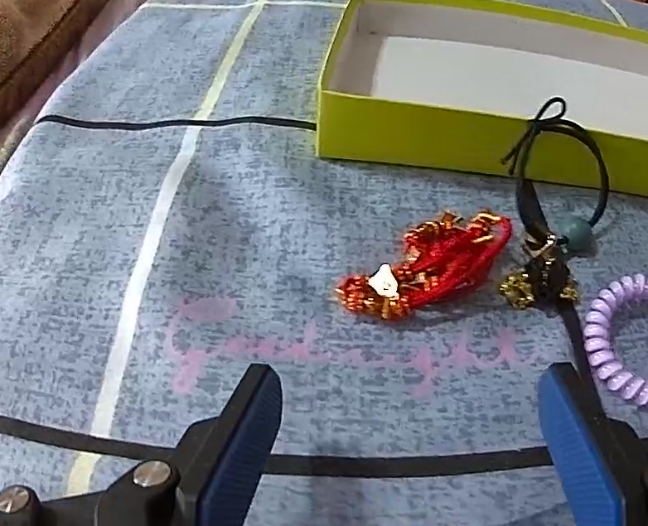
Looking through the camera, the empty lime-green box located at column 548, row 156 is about 0.202 m away.
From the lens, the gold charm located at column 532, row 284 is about 0.171 m away.
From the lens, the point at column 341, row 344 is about 0.165 m away.
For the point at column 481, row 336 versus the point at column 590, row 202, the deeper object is the point at column 590, row 202.
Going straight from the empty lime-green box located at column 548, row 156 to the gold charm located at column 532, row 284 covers 0.067 m.
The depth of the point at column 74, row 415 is 0.145 m.
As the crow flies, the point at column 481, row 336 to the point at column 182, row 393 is 0.099 m.
